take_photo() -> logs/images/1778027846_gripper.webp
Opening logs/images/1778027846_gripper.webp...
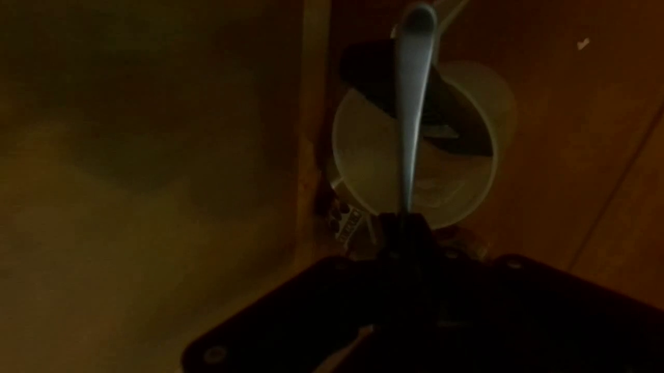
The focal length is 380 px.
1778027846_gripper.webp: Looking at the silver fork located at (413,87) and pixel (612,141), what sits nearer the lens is the silver fork located at (413,87).
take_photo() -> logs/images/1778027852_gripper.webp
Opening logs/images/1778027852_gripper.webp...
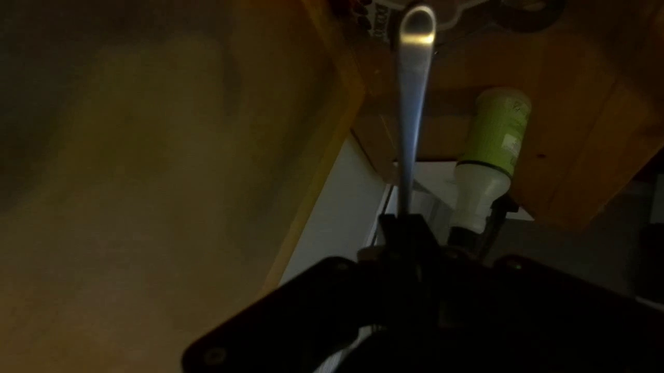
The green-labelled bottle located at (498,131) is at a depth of 17.8 inches.
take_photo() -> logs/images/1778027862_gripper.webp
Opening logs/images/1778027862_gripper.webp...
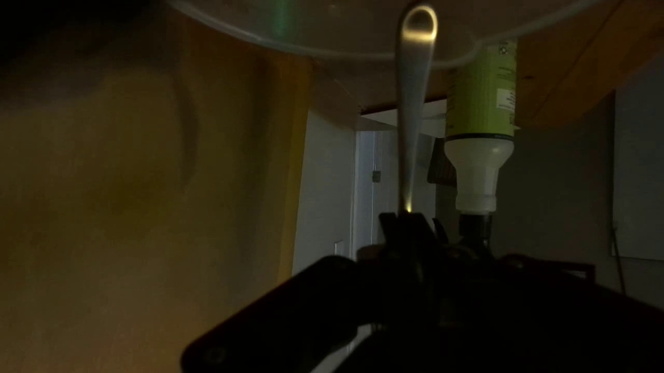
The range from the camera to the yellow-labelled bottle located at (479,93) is 14.4 inches.
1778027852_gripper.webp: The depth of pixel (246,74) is 14.0 inches.
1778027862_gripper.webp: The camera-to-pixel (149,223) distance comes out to 9.9 inches.
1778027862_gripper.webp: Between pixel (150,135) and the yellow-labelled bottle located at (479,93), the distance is 11.5 inches.
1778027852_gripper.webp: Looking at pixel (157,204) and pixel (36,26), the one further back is pixel (157,204).
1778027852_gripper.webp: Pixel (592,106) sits 17.6 inches from the camera.
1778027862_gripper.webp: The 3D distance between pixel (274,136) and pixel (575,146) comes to 73.1 inches.
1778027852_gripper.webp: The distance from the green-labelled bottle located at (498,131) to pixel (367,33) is 7.7 inches.
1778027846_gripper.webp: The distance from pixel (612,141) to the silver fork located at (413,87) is 9.8 inches.
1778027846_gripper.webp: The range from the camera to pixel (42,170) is 10.0 inches.
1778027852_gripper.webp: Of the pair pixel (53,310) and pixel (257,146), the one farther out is pixel (257,146).
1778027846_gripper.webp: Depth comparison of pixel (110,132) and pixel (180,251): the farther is pixel (180,251).
